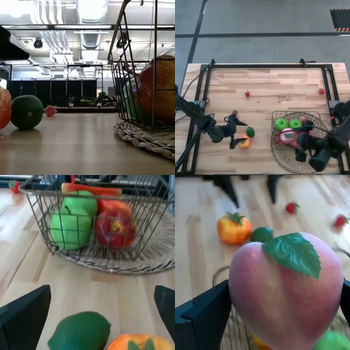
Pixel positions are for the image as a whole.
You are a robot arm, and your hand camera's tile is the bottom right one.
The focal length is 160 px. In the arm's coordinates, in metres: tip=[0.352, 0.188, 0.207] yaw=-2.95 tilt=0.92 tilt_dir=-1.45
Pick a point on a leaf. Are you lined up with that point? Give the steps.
Leaf: pixel (295, 252)
Spot straight below the gripper: (289, 288)
Gap right in the picture ≈ -0.003 m
Gap up in the picture ≈ 0.007 m
Picture right, in the arm's axes = (cos(yaw), sin(yaw)) = (cos(-2.95), sin(-2.95)) = (-0.982, -0.190)
Picture up, in the arm's axes = (-sin(yaw), cos(yaw)) = (0.190, -0.982)
Move = gap right × picture right + gap up × picture up = -0.003 × (-0.982, -0.190) + 0.007 × (0.190, -0.982) = (0.004, -0.006) m
Goal = tip + move = (0.352, 0.188) + (0.004, -0.006) = (0.356, 0.182) m
Distance to move = √(0.004² + (-0.006)²) = 0.007 m
Lined up (within 0.02 m)? 0.007 < 0.02, so yes
